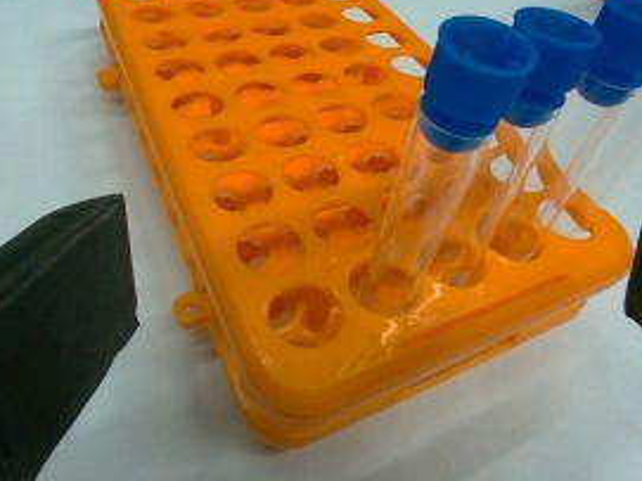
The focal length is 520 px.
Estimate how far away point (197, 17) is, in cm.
22.3
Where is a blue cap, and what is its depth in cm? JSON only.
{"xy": [484, 60], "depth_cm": 8.5}
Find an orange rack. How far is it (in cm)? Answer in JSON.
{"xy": [271, 62], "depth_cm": 20.5}
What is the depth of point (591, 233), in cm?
15.8
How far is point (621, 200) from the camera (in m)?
0.244
